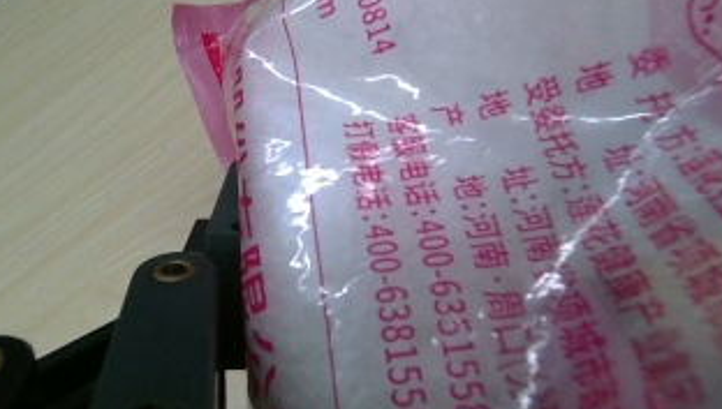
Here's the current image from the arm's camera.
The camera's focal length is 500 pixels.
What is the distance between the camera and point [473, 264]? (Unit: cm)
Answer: Approximately 7.6 centimeters
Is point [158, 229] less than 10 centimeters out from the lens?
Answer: Nope
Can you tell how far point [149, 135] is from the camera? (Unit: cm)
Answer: Approximately 23.4 centimeters
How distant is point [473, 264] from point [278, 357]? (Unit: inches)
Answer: Approximately 1.2 inches
